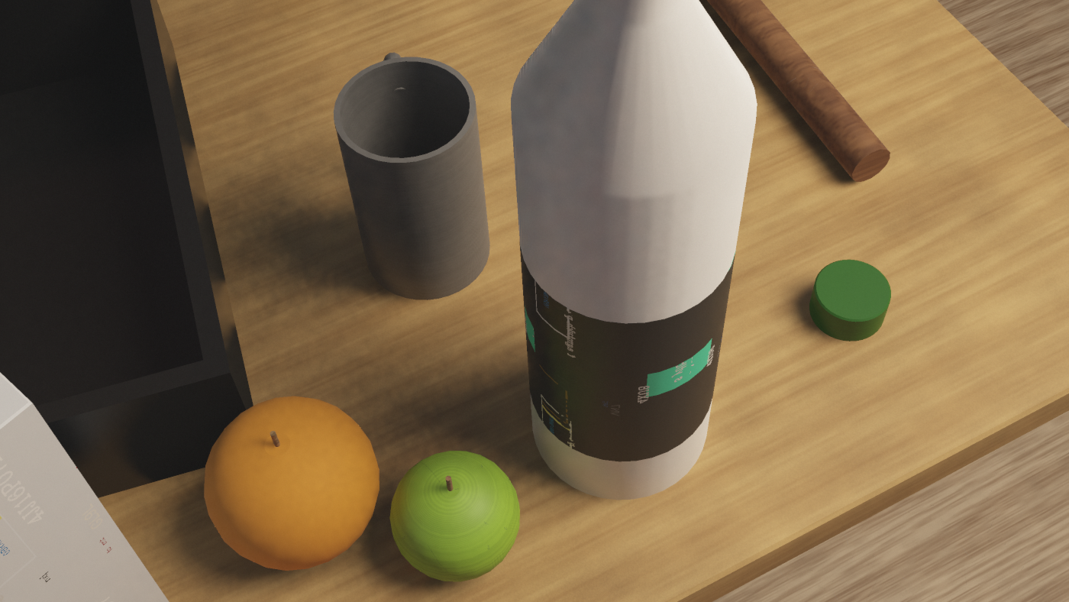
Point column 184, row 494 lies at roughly 0.650 m from the camera.
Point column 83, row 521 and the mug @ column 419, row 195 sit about 0.221 m from each other.
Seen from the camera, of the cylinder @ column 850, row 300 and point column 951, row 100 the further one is point column 951, row 100.
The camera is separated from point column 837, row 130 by 0.740 m.
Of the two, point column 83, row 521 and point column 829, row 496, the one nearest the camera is point column 83, row 521.
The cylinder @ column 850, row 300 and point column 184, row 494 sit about 0.348 m from each other.
